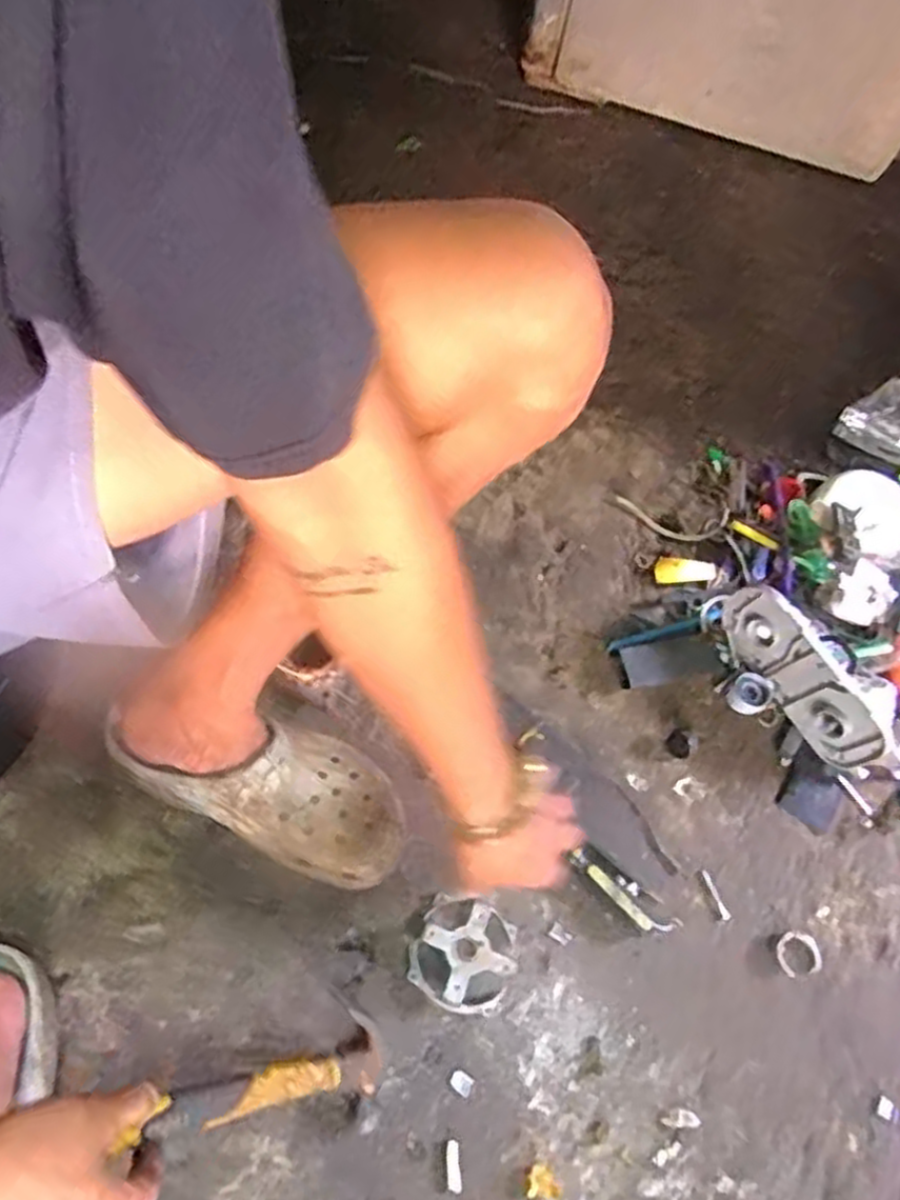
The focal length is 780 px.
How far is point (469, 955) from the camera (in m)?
0.625
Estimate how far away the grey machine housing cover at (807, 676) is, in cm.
74.1
